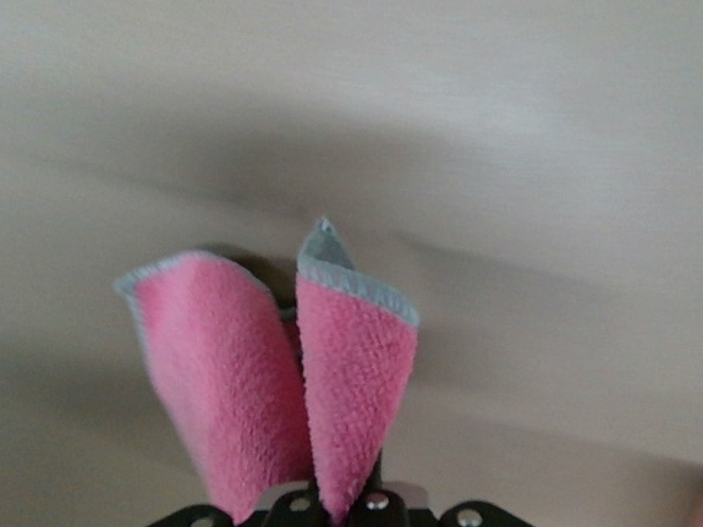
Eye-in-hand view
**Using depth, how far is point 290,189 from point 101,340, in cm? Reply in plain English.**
Straight-line distance, point 290,189 to point 101,340: 10.7 cm.

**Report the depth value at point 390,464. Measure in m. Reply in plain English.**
The distance between the lens and point 390,464 is 0.253 m.

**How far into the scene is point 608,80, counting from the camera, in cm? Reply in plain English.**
The depth of point 608,80 is 21.0 cm.

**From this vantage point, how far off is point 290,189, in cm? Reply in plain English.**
Point 290,189 sits 23.0 cm from the camera.

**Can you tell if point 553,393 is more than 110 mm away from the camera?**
Yes.

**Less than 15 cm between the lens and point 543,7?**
No.

